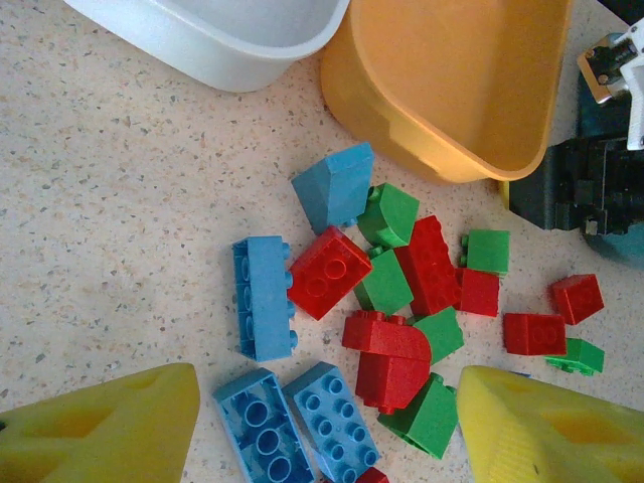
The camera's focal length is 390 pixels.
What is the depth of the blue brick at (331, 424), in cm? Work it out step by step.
Physical span: about 3.2 cm
Edges: (307, 435), (358, 412)
Span in the image = sqrt((358 - 307)^2 + (435 - 412)^2) = 56 px
Depth = focal length * physical span / span in the image = 390 * 3.2 / 56 = 22.3 cm
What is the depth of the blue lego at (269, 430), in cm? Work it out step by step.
Physical span: about 3.3 cm
Edges: (233, 446), (293, 421)
Span in the image = sqrt((293 - 233)^2 + (446 - 421)^2) = 65 px
Depth = focal length * physical span / span in the image = 390 * 3.3 / 65 = 19.8 cm
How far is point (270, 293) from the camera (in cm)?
20.3
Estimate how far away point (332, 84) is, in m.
0.243
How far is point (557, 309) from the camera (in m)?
0.336
